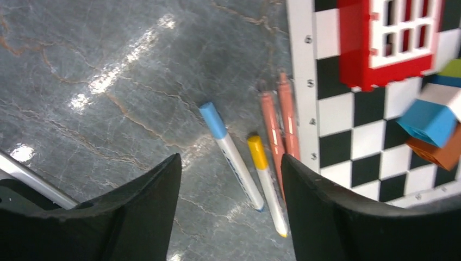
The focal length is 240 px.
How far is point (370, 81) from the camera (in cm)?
18.5
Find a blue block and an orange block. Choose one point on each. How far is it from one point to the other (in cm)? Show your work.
Blue block: at (428, 120), depth ≈ 21.6 cm
Orange block: at (442, 156), depth ≈ 22.8 cm
Gap across the image ≈ 4.2 cm
Depth gap = 22.8 - 21.6 = 1.2 cm
Distance = sqrt(gap across the image^2 + depth gap^2) = sqrt(4.2^2 + 1.2^2) = 4.4 cm
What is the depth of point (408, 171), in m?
0.269
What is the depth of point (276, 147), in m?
0.216
